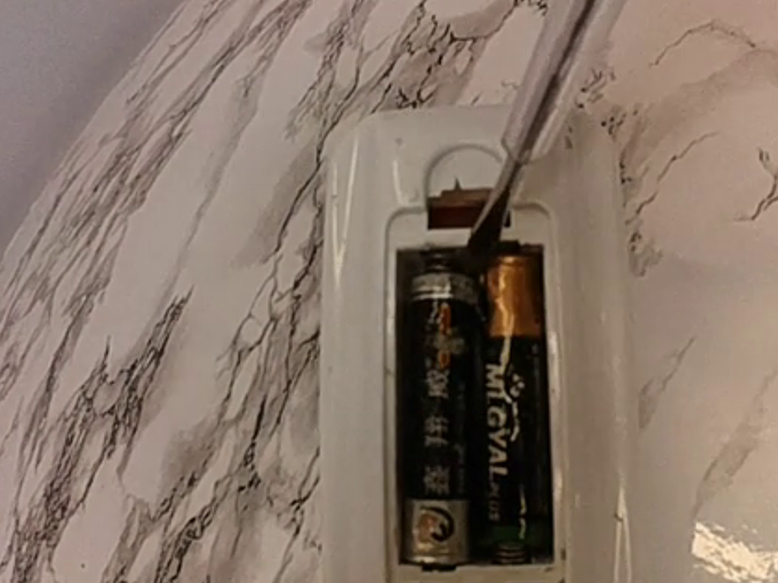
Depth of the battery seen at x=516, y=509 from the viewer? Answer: roughly 8.3 cm
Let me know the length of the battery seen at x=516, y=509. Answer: roughly 4.4 cm
